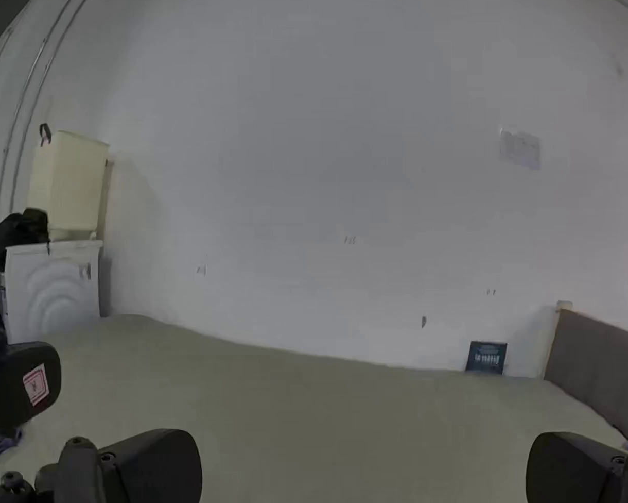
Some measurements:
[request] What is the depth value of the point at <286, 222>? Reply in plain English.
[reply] It's about 1.187 metres away.
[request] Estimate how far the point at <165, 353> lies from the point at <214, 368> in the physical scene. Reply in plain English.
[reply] Approximately 0.218 metres.
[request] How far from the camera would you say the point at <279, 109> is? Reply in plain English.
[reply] The point at <279, 109> sits about 1.197 metres away.
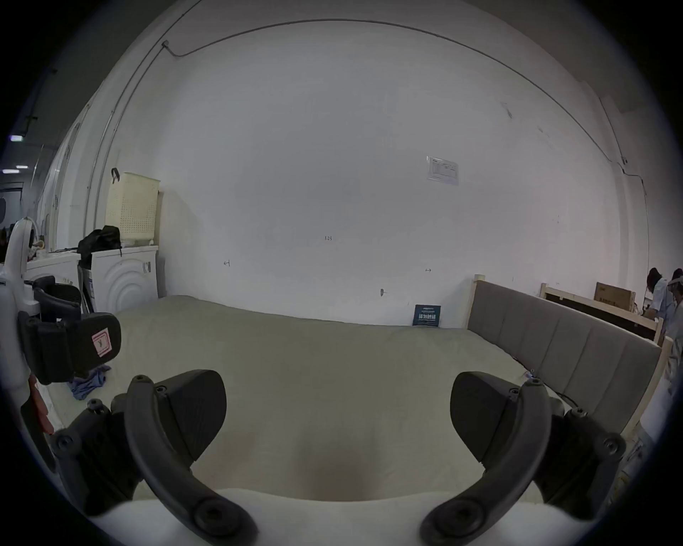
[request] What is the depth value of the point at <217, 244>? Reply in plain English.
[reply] It's about 1.136 metres away.
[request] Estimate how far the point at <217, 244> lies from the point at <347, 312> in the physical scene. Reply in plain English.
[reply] Approximately 0.936 metres.
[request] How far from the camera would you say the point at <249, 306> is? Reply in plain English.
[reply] The point at <249, 306> sits about 1.179 metres away.
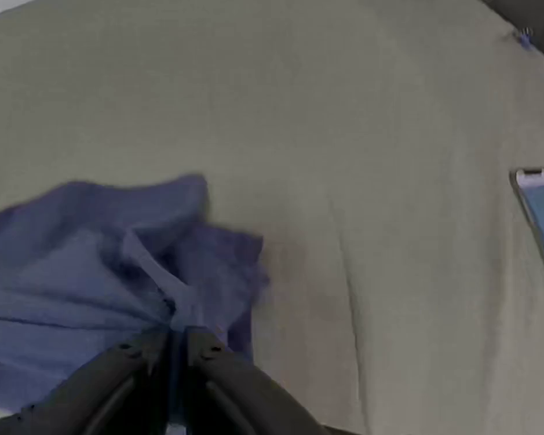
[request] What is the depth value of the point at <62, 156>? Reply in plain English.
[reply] It's about 0.278 metres away.
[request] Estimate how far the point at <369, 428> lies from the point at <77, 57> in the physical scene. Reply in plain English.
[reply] Approximately 0.558 metres.
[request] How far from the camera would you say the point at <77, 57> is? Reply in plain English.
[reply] The point at <77, 57> sits about 0.394 metres away.
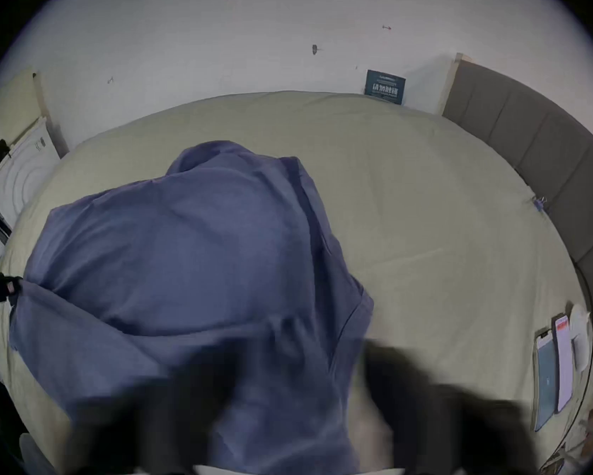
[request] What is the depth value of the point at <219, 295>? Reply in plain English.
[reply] It's about 0.181 metres away.
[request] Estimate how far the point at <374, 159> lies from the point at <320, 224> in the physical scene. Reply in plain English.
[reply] Approximately 0.156 metres.
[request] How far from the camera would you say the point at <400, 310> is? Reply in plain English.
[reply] The point at <400, 310> sits about 0.147 metres away.
